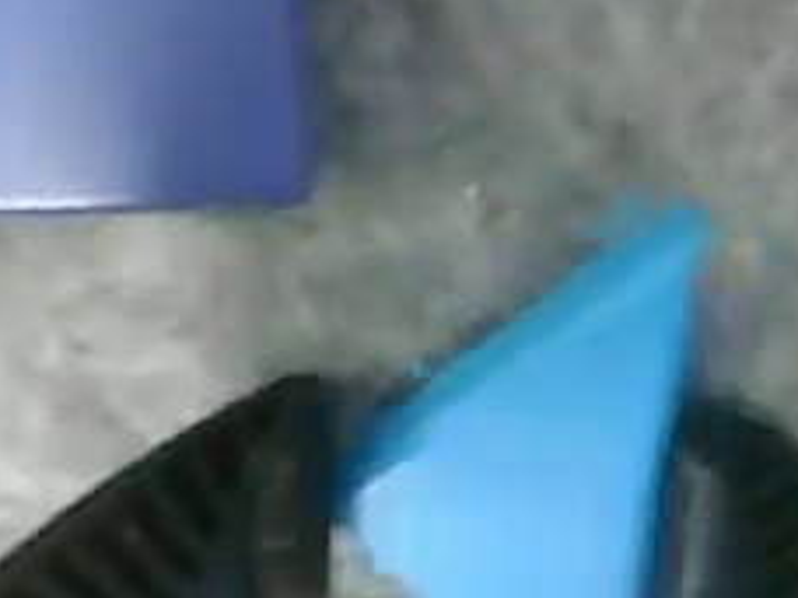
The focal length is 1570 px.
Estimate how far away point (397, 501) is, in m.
0.11
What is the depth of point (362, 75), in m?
0.11
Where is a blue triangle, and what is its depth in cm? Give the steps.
Location: (512, 480)
Edges: (367, 446), (660, 498)
Span in pixels = sqrt((660 - 367)^2 + (498 - 446)^2) = 298 px
True span ≈ 2.2 cm
Distance = focal length * true span / span in pixels = 1570 * 2.2 / 298 = 11.6 cm
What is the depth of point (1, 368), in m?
0.12
